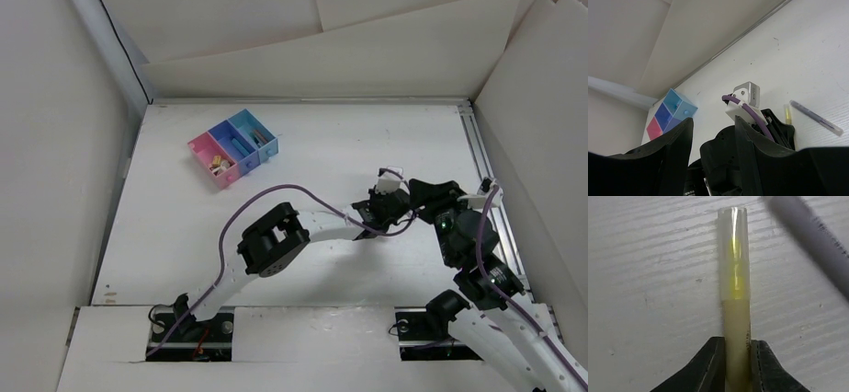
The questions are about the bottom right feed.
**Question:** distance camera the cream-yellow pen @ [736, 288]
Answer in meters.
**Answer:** Approximately 0.150 meters.

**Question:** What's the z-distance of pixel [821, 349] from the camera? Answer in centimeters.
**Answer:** It's roughly 15.5 centimeters from the lens.

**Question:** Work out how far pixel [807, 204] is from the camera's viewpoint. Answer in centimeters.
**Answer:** 16.2 centimeters or so.

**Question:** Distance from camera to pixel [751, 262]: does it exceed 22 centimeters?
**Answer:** no

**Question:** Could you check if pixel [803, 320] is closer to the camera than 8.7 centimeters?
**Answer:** no

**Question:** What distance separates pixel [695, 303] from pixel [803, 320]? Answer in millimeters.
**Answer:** Around 48 millimeters.

